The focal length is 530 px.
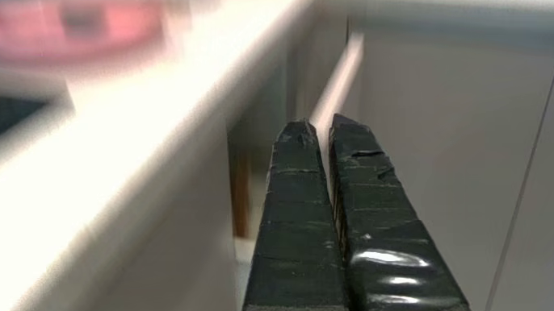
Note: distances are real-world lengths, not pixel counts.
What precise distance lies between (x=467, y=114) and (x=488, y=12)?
167 millimetres

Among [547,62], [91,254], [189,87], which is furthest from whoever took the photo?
[547,62]

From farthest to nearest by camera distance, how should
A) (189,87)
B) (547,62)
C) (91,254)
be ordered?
(547,62) → (189,87) → (91,254)

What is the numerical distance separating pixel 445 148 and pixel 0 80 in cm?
67.8

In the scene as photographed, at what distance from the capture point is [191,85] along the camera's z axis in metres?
0.425

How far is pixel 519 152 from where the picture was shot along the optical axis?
0.842m

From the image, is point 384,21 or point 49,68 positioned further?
point 384,21

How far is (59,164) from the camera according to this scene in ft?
1.056

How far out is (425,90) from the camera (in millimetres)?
835

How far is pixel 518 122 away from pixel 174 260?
2.007ft

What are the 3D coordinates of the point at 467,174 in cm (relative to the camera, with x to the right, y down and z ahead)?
(32.1, 3.2, 88.7)

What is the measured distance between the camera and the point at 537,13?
0.722 metres

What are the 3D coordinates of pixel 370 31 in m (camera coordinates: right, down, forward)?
(0.143, -0.192, 0.811)

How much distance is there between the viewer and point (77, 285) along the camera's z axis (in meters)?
0.271

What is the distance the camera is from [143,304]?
0.399 meters

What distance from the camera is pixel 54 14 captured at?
0.546 m

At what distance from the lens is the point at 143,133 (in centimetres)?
35.8

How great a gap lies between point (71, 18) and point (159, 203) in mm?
287

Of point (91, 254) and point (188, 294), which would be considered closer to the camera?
point (91, 254)

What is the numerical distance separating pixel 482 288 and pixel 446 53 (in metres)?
0.477

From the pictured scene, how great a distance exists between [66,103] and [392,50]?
1.822ft

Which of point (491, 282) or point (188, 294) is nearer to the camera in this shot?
point (188, 294)

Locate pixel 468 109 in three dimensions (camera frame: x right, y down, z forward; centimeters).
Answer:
(30.3, -7.3, 83.0)
